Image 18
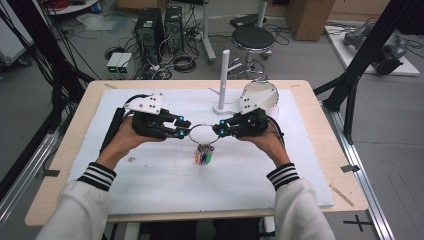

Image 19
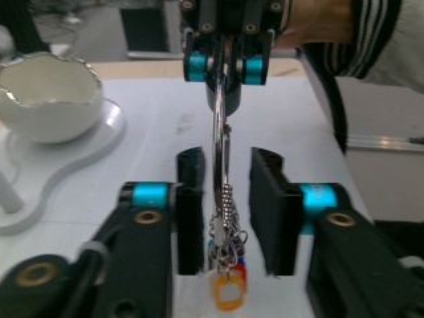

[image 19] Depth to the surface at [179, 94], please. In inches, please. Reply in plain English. Maybe 19.5 in.
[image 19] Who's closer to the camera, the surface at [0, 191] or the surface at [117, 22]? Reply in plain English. It looks like the surface at [0, 191] is nearer.
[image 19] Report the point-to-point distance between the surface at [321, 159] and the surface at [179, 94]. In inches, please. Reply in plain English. Close to 10.1 in.
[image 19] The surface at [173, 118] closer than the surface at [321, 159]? no
